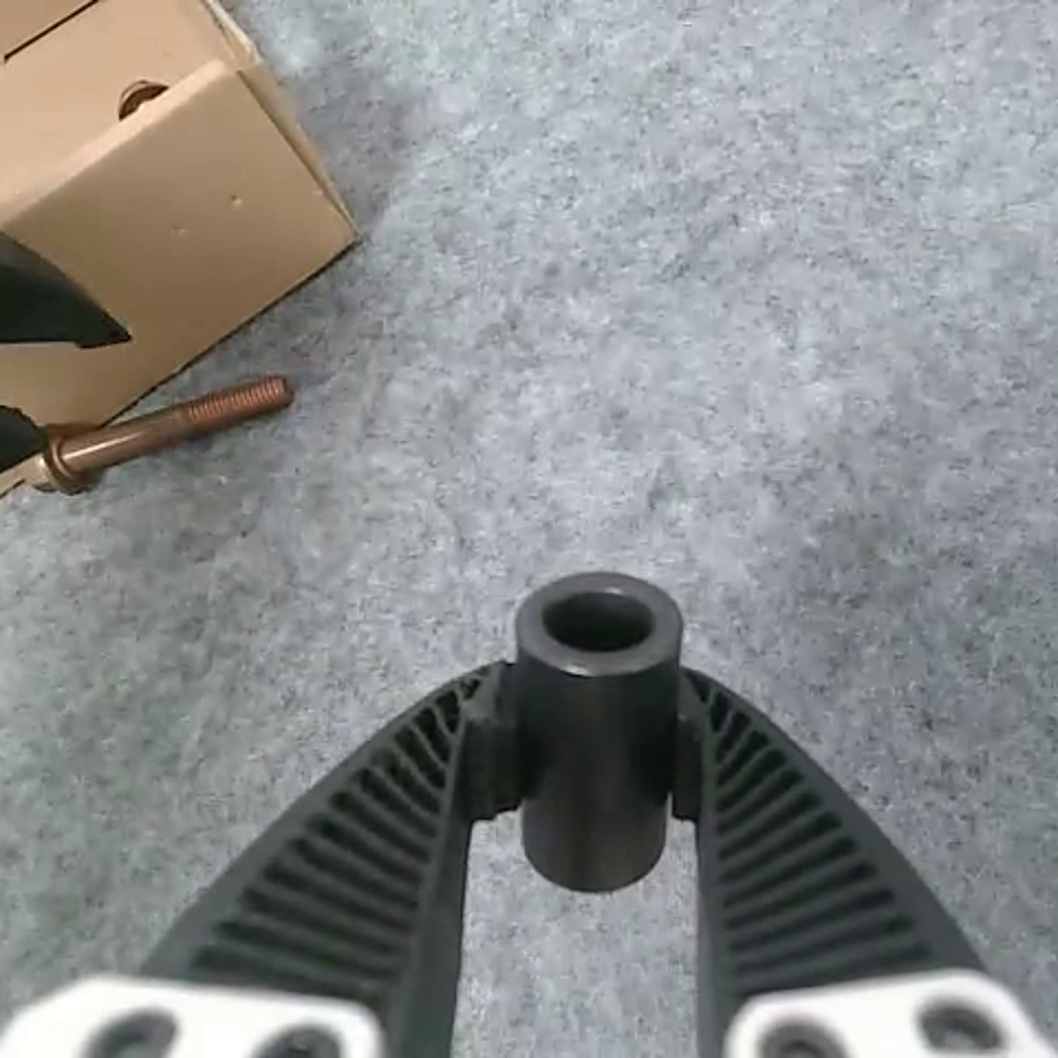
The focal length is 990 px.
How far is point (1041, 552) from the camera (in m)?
0.22
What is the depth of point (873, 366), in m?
0.25
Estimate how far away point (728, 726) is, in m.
0.12
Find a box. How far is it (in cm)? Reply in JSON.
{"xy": [126, 199], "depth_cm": 25.0}
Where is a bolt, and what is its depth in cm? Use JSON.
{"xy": [157, 430], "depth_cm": 27.7}
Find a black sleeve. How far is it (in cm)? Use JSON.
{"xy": [598, 664], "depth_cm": 11.3}
